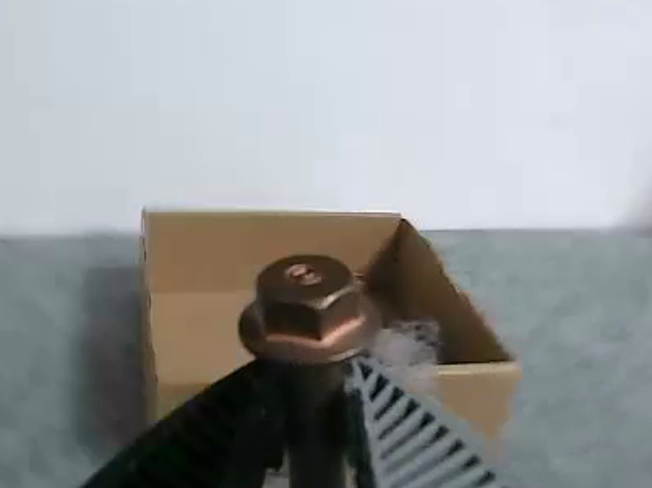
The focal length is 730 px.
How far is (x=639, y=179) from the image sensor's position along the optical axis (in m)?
0.59

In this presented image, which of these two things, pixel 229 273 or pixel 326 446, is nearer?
pixel 326 446

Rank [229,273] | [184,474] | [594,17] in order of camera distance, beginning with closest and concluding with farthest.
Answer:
[184,474] < [229,273] < [594,17]

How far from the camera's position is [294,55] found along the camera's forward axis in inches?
18.21

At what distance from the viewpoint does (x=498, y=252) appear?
1.749ft

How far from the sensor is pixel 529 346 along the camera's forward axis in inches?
16.56

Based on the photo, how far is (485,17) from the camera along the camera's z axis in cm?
49.1

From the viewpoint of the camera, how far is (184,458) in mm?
102

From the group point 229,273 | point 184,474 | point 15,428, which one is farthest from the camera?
point 229,273

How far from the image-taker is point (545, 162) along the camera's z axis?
55.7 centimetres

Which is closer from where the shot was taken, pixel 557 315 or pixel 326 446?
pixel 326 446

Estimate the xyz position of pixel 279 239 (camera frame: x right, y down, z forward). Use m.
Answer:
(-0.026, -0.003, 0.418)

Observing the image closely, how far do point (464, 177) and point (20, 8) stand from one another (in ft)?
1.02

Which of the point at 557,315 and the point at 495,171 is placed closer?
the point at 557,315

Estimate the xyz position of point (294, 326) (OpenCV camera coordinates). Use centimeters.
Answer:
(-0.5, 1.2, 10.7)

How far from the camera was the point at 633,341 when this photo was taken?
0.44 meters

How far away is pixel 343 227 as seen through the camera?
426mm

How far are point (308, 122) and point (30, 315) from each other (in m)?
0.21

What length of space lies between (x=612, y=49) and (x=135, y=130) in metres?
0.34

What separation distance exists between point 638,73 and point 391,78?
0.20m

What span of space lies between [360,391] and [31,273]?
14.11 inches

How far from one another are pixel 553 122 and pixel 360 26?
171 millimetres

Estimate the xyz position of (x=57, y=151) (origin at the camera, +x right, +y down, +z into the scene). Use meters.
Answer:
(-0.163, -0.056, 0.444)
